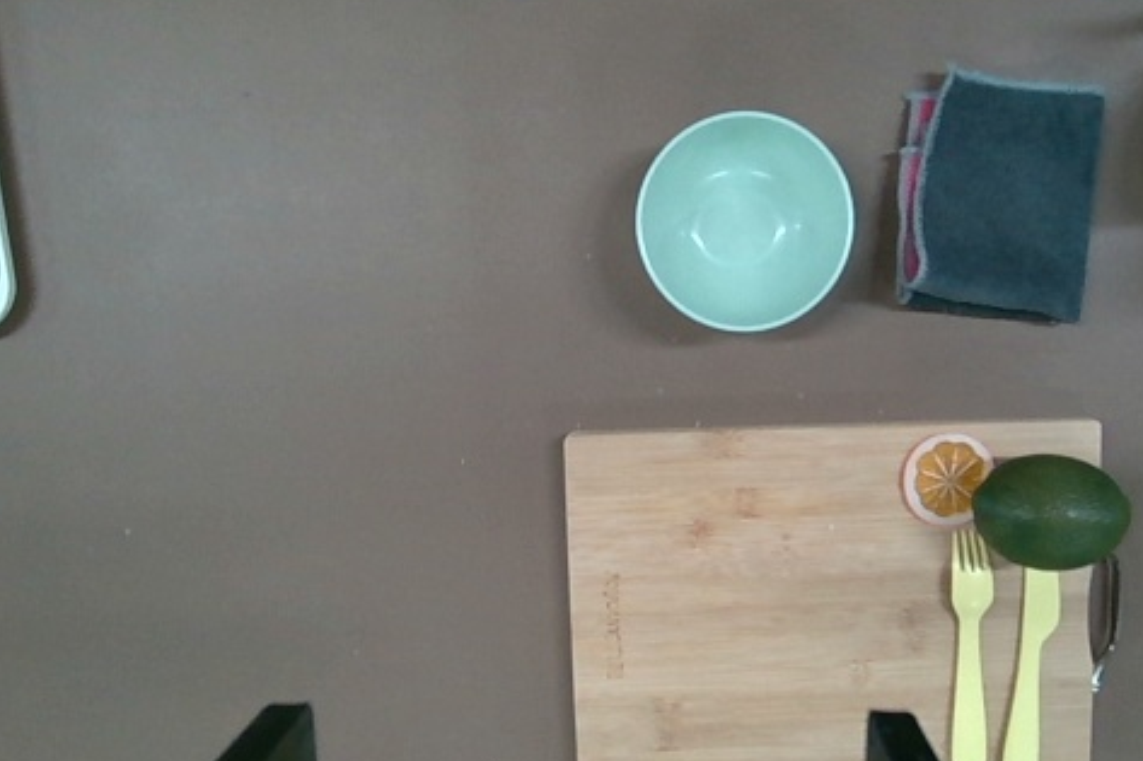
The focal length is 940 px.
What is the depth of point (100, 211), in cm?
56.3
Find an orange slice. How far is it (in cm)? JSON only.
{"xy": [948, 467], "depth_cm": 56.6}
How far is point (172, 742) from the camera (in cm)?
60.0
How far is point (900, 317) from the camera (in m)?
0.57
